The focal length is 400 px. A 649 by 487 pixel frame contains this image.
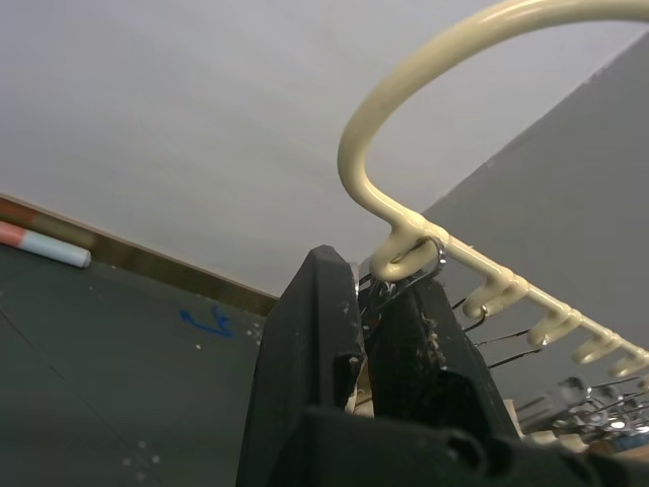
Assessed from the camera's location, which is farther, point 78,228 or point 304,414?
point 78,228

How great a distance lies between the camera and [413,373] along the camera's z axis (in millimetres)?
67

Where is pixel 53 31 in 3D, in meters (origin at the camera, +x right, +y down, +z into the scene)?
(-0.396, -0.306, 0.580)

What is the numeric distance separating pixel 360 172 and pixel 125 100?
72.0 centimetres

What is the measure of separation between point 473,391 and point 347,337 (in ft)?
0.071

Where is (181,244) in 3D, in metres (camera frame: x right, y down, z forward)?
(-0.321, 0.007, 0.903)

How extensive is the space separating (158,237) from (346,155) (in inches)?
34.70

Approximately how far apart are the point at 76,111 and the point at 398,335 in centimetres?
76.6

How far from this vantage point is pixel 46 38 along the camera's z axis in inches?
23.00

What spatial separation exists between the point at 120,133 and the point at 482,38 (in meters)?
0.757

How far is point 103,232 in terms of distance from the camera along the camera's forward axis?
83.7 cm

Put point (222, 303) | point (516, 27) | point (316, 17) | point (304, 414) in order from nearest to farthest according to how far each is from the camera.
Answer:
1. point (304, 414)
2. point (516, 27)
3. point (316, 17)
4. point (222, 303)

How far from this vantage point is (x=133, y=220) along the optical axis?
0.831 metres

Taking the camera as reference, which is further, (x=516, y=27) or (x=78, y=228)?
(x=78, y=228)

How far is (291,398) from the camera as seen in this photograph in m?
0.062

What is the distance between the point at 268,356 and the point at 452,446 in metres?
0.032

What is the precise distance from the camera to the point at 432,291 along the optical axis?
75 mm

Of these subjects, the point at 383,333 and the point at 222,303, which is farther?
the point at 222,303

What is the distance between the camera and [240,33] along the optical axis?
0.631m

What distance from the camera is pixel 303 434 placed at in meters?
0.051

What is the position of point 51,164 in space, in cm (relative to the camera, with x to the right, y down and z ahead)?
(-49.2, -13.7, 71.6)

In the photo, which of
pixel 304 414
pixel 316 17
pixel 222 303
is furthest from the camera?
pixel 222 303

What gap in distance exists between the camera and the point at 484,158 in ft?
3.128
